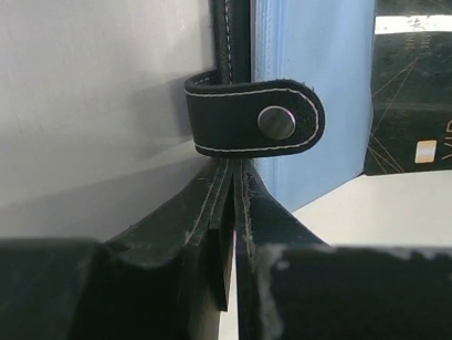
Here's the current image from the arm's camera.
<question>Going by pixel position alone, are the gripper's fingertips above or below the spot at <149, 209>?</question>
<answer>Above.</answer>
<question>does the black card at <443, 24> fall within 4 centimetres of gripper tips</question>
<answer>No.</answer>
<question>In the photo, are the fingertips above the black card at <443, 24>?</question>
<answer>No.</answer>
